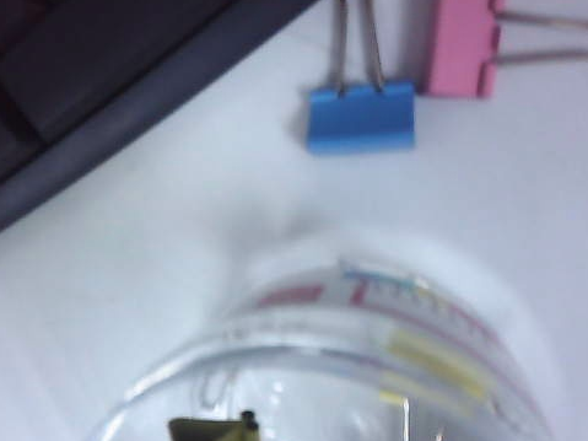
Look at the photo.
### To slide the keyboard located at (17, 74) toward the centre of the photo, which side of it should I push, right or left?
Left.

### Does moving the pink clip located at (470, 0) a short way to the right in the image take it farther from the blue clip located at (363, 118)?
Yes.

### Suppose the image is cut down the middle and the two halves trade places. Would the pink clip located at (470, 0) then sit in the left-hand half?
Yes.

